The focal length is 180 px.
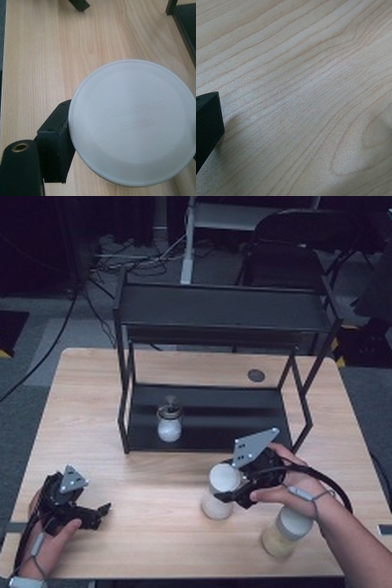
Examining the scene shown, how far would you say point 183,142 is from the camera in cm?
7.2

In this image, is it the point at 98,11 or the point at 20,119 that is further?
the point at 98,11

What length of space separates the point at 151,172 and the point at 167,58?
0.237 meters

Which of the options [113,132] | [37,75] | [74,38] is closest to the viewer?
[113,132]

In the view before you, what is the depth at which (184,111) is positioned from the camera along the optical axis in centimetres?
7.7

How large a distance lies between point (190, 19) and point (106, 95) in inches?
11.10

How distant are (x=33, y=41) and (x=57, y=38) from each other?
0.131ft

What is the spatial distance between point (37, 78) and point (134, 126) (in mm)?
224

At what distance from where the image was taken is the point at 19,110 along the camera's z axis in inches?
9.83

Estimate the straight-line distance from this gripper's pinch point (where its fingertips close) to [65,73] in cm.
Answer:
17.6

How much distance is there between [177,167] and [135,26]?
27.6 centimetres

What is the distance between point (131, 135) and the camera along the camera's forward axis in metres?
0.073

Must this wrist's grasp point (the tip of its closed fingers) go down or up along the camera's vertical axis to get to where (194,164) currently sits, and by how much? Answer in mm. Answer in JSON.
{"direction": "down", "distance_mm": 72}

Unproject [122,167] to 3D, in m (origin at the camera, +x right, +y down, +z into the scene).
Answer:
(0.010, 0.027, 0.068)

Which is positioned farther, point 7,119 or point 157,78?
point 7,119

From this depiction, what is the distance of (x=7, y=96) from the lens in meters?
0.260

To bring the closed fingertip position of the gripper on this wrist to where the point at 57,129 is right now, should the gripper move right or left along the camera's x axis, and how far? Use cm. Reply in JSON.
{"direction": "left", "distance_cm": 3.3}

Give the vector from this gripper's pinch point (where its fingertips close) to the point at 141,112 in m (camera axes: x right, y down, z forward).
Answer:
(0.001, -0.002, -0.034)

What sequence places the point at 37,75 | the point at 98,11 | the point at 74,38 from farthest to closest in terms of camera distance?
1. the point at 98,11
2. the point at 74,38
3. the point at 37,75

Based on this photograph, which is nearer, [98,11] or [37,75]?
[37,75]

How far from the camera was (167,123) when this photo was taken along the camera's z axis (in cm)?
7.5

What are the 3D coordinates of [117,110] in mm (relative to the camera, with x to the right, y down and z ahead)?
(9, 6, 78)

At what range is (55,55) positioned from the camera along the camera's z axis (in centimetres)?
28.3

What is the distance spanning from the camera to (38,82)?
10.45 inches

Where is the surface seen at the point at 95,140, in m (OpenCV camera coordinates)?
(-0.001, 0.017, 0.073)

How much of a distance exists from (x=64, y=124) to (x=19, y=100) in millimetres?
205

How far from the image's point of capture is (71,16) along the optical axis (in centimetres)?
31.5
